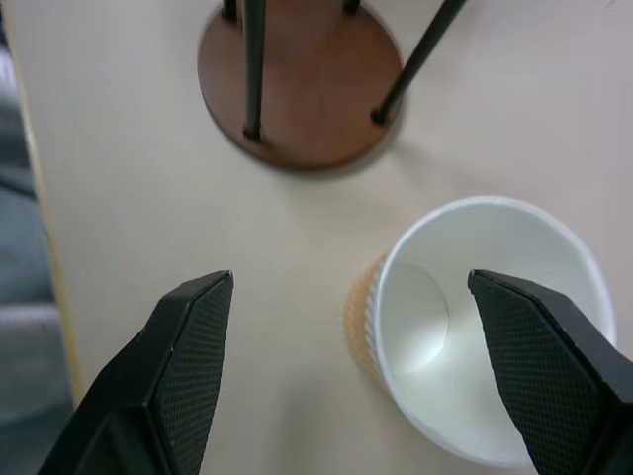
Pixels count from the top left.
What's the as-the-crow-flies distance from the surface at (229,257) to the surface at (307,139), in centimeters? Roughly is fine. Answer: Approximately 7 centimeters.
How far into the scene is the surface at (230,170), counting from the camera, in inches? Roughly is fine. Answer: Approximately 8 inches.
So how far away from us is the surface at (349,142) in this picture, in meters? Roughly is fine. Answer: Approximately 0.20 meters.
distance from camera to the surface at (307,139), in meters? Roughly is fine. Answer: Approximately 0.19 meters.
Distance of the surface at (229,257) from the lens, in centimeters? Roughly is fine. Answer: Approximately 18 centimeters.
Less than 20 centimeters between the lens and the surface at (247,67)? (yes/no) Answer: Yes.
